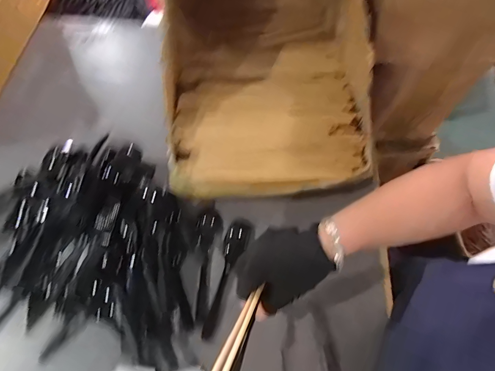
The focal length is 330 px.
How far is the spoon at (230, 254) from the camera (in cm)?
45.9
